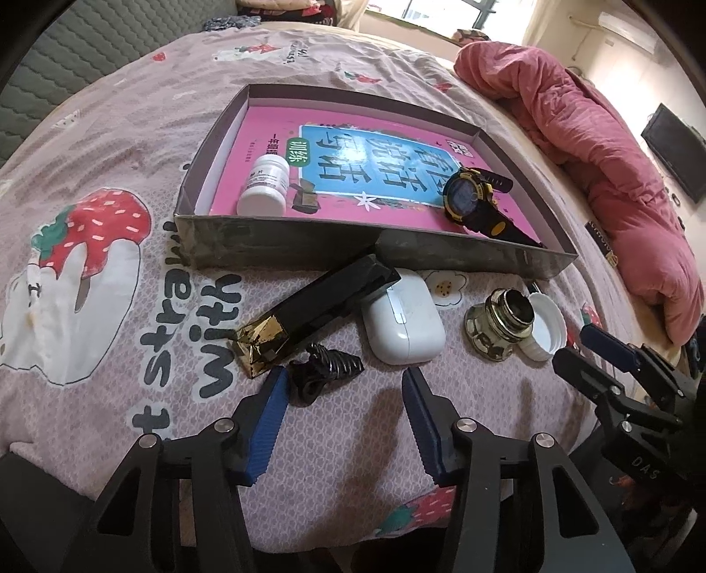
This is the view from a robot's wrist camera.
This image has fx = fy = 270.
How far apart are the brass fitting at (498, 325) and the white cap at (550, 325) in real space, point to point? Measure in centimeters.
8.3 centimeters
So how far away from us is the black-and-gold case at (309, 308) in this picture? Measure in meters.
0.118 meters
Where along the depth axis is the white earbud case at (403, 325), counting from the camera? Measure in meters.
0.134 meters
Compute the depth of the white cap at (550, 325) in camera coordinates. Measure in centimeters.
17.6 centimeters
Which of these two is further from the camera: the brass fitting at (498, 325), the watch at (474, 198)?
The watch
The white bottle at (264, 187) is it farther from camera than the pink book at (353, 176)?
No
